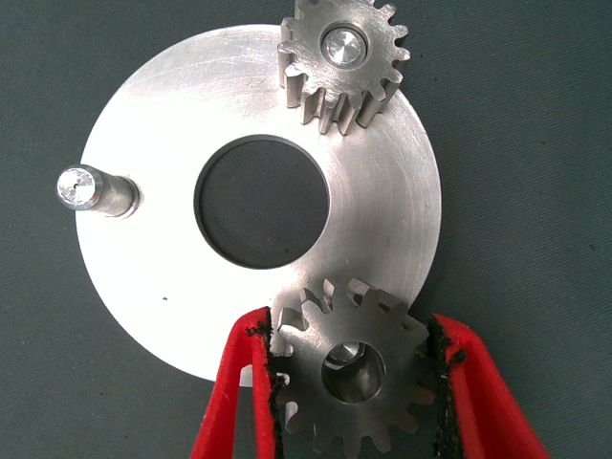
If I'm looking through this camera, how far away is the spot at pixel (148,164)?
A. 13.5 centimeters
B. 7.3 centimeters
A
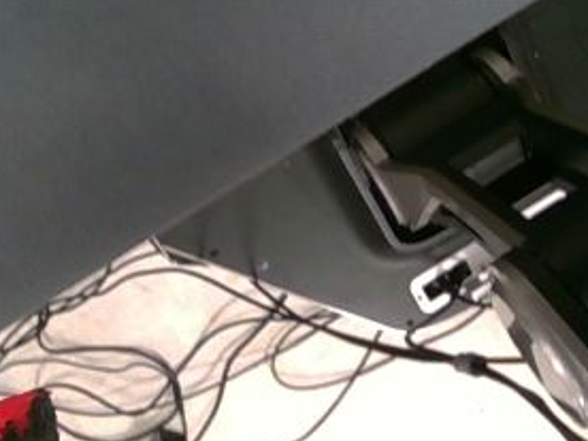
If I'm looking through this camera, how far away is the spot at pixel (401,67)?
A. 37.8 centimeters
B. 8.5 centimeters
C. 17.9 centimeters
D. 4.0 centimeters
C
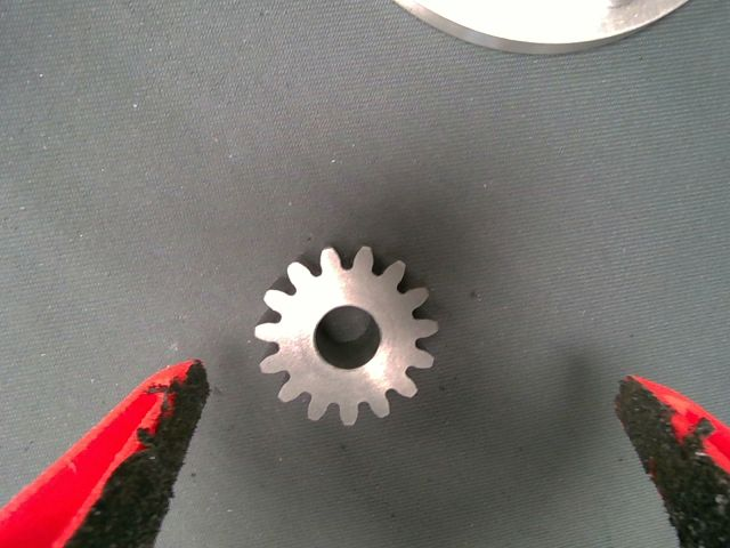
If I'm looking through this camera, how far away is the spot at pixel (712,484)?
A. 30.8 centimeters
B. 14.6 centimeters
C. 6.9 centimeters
C
